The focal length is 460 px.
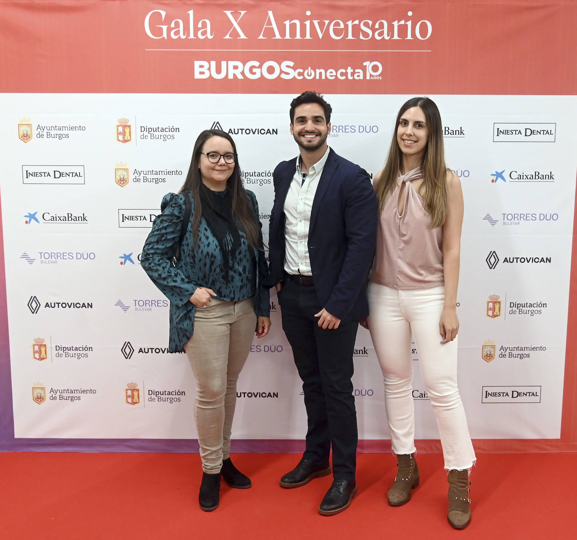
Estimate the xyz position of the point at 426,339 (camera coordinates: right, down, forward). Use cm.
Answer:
(61, 31, 202)

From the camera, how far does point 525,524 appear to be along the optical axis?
6.73ft

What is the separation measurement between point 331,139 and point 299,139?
52cm

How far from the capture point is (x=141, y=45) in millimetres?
2441

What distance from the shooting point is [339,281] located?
197 centimetres

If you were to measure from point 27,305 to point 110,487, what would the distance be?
112cm

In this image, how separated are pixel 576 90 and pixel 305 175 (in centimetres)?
161

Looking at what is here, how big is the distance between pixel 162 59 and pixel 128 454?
2.23 m

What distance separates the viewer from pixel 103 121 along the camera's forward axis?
2496mm

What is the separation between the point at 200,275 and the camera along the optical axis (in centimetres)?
204

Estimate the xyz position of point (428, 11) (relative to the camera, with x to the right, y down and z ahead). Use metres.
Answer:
(0.74, -1.36, 2.41)

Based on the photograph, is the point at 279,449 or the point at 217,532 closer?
the point at 217,532

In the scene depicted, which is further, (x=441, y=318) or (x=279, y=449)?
(x=279, y=449)

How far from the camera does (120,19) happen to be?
242cm

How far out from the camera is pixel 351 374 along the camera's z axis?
2127mm

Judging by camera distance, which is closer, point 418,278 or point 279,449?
point 418,278

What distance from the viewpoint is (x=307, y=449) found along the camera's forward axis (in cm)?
240

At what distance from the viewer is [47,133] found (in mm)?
2504

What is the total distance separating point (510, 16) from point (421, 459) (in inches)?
96.6

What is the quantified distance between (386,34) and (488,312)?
1626 millimetres

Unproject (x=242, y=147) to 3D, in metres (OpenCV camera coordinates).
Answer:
(-0.25, -0.67, 2.51)
